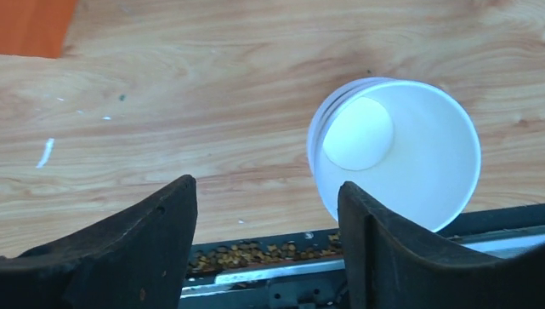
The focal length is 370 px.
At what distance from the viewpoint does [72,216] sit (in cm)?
37.2

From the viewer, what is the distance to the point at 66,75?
1.130ft

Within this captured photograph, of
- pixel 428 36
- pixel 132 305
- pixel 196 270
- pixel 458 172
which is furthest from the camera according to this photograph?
pixel 196 270

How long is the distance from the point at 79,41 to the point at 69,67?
0.027m

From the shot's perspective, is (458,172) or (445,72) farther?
(445,72)

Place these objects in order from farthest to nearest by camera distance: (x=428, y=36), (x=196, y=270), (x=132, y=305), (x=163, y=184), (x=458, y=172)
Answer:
(x=196, y=270) > (x=163, y=184) > (x=428, y=36) > (x=458, y=172) > (x=132, y=305)

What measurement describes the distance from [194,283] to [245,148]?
6.04 inches

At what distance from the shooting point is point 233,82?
344 mm

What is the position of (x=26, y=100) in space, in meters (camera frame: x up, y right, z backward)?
(0.052, -0.235, -0.349)

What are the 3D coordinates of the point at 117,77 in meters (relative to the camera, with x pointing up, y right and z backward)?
(0.073, -0.146, -0.344)

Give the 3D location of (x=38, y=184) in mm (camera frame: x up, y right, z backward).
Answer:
(-29, -232, -366)

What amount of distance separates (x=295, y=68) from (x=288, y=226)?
6.13 inches

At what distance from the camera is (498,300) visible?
44 millimetres

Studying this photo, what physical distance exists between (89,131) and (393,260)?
13.69 inches

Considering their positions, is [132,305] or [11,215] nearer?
[132,305]

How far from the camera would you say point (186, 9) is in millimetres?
331

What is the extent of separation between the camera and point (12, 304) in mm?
54

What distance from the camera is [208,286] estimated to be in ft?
1.275

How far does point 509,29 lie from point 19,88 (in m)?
0.467

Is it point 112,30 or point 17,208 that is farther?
point 17,208

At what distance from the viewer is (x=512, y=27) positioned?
33.0 cm

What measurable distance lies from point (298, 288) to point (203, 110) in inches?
8.04

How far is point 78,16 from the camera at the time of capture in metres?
0.334
